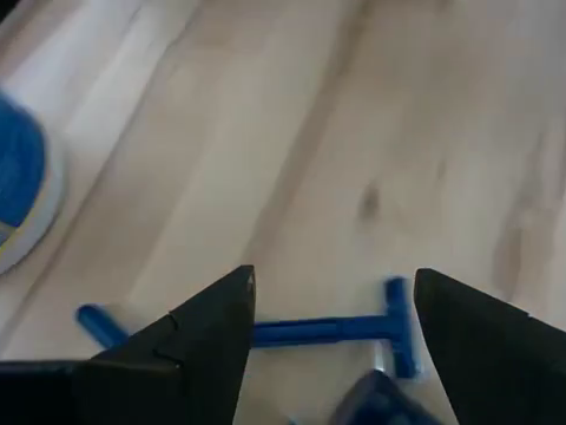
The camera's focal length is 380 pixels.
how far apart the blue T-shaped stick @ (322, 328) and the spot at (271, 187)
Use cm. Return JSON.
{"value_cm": 7.4}
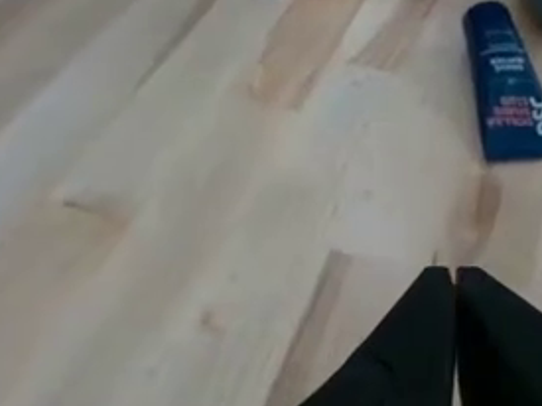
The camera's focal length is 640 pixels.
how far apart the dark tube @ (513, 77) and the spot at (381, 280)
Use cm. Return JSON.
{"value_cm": 13.8}
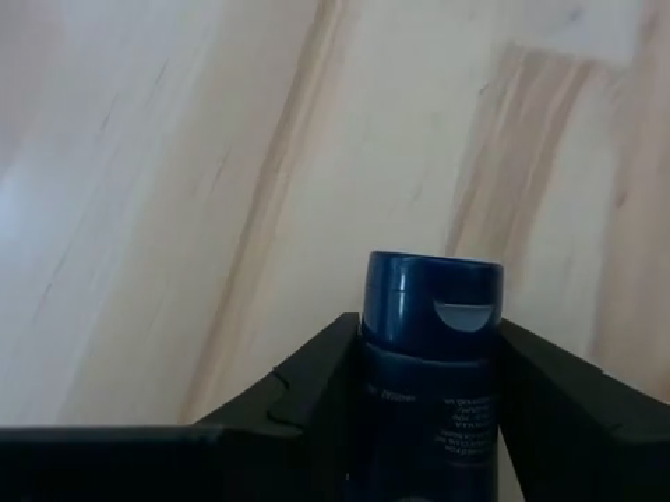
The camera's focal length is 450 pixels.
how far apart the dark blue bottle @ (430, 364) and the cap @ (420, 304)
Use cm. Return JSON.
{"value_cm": 1.1}
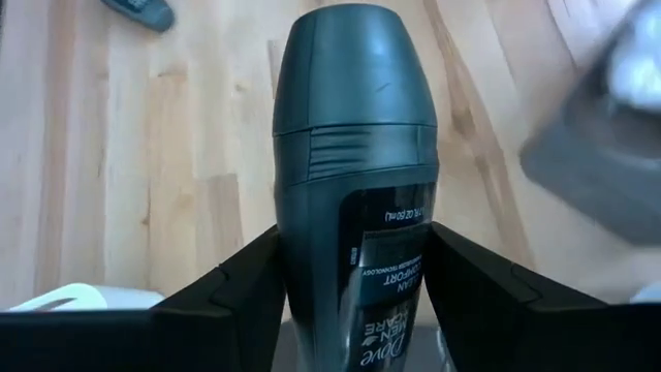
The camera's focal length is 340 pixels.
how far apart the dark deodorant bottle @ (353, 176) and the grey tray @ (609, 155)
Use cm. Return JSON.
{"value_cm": 29.8}
